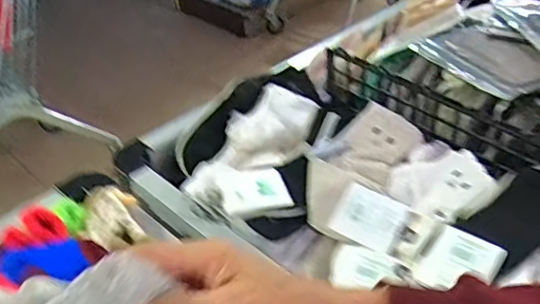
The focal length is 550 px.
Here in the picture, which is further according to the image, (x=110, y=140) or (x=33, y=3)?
(x=110, y=140)

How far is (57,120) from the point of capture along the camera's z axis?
1.783 m

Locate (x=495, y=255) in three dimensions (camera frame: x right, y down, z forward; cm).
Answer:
(22.3, 10.2, 54.4)

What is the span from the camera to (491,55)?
73.4 centimetres

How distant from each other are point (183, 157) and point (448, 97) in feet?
1.194

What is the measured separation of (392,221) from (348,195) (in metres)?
0.057

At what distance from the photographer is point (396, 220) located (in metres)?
0.617

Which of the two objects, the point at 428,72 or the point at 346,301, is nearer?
the point at 346,301

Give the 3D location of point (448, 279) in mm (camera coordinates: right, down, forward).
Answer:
(178, 128, 551)

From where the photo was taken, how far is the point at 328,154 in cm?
69.4

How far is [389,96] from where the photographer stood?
79.6cm

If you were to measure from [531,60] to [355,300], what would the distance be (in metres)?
0.554

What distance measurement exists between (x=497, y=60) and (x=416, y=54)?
4.45 inches

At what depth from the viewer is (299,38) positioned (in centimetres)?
278.9

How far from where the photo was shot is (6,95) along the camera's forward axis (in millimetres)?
1725

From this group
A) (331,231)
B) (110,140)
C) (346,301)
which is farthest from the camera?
(110,140)

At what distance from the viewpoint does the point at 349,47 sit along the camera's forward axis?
0.910m

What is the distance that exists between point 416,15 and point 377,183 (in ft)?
1.565

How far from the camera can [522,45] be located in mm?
750

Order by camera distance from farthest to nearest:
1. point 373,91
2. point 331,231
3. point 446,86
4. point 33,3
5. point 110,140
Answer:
point 110,140 → point 33,3 → point 373,91 → point 446,86 → point 331,231

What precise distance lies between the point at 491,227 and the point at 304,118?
0.309 meters

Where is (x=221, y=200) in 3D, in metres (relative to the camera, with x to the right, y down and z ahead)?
(-0.055, 0.056, 0.636)
